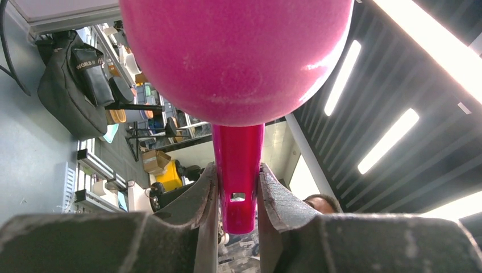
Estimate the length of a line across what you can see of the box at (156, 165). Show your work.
Physical size ≈ 40.9 cm
Edges: (156, 151), (156, 174)
Size in the image = 174 - 151 = 23 px
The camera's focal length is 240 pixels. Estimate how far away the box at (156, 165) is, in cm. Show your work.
Distance = focal length · physical size / size in the image = 240 · 40.9 / 23 = 426.8 cm
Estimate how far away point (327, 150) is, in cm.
401.1
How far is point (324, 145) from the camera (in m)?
4.044
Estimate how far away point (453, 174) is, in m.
2.120
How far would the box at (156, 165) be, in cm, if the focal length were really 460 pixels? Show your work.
Distance = focal length · physical size / size in the image = 460 · 40.9 / 23 = 818.0 cm
